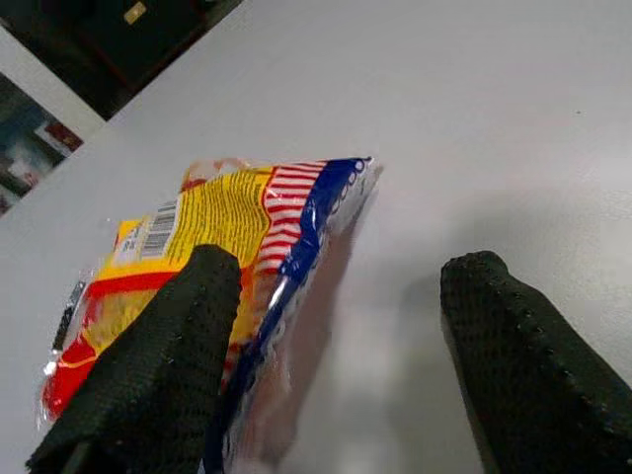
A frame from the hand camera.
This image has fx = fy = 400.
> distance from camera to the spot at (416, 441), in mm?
83 mm.
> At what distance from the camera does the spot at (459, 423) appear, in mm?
81 mm.
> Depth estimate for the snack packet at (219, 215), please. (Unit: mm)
145 mm.
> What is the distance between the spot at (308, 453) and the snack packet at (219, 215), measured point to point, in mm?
85 mm.
